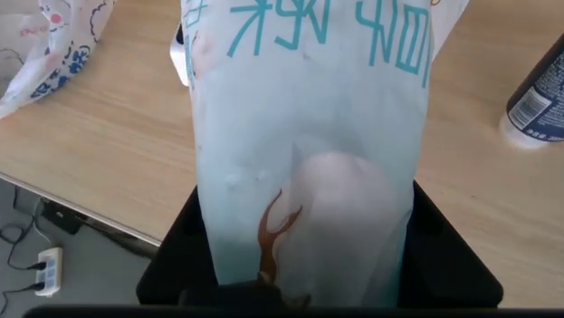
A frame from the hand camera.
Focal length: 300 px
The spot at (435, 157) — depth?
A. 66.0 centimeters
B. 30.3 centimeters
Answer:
B
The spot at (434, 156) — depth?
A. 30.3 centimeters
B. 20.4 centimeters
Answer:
A
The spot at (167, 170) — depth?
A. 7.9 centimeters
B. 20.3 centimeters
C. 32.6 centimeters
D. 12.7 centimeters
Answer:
C
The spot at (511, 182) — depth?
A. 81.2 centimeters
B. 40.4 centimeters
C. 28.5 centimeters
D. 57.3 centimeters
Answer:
C
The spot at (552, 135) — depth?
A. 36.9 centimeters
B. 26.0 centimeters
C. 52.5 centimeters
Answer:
B
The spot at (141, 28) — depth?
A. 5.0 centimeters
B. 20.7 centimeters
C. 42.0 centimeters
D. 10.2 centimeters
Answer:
C
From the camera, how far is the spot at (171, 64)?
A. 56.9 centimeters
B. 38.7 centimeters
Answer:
B
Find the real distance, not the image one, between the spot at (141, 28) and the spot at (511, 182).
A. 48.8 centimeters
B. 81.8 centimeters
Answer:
A
